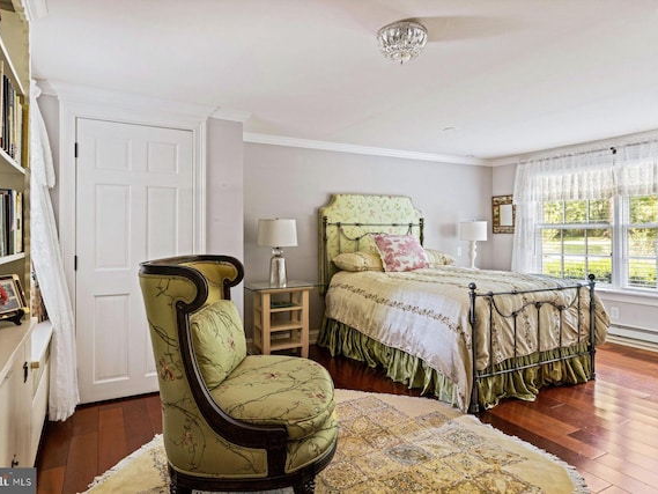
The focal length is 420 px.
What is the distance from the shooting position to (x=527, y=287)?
3279 millimetres

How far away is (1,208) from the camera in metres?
1.60

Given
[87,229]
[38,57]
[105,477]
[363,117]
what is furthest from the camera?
[363,117]

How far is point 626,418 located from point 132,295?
11.7 ft

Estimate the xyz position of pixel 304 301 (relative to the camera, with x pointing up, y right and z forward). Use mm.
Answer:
(-519, -233, 4030)

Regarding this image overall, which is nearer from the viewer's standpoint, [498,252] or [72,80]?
[72,80]

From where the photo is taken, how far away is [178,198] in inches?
133

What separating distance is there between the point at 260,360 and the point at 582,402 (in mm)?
2412

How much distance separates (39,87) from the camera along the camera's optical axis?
2865 mm

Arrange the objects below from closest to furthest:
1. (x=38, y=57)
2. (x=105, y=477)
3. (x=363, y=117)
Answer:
(x=105, y=477) < (x=38, y=57) < (x=363, y=117)

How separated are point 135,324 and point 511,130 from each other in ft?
12.9

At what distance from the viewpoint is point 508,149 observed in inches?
209

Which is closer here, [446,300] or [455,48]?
[455,48]

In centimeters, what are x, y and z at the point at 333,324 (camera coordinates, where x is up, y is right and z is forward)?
(-82, 5, 450)

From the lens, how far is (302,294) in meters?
4.03

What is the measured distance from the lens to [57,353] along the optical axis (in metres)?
2.75

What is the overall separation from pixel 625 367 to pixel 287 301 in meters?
3.18

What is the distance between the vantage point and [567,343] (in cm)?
335

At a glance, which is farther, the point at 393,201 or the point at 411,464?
the point at 393,201

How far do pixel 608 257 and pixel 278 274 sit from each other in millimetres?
3848

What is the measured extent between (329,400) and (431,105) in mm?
2611

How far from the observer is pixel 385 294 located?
3734 mm

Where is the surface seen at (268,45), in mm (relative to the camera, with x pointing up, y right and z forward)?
(1113, -334, 2338)
